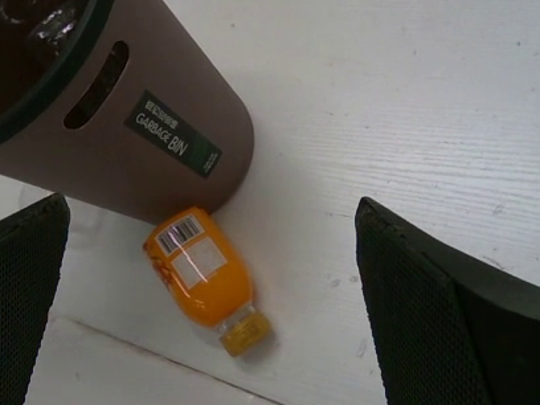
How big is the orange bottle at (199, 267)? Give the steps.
Physical span ≈ 11.6 cm
Opposite edges: (168, 221), (252, 345)
Span in the image = √((252 - 168)² + (345 - 221)²) = 150 px
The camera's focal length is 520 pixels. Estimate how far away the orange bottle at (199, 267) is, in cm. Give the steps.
Distance from the camera = focal length · physical span / span in the image = 520 · 11.6 / 150 = 40.2 cm
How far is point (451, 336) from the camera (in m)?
0.084
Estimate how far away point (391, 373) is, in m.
0.115
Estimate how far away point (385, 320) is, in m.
0.119
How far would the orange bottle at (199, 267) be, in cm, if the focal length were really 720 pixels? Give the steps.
Distance from the camera = focal length · physical span / span in the image = 720 · 11.6 / 150 = 55.7 cm
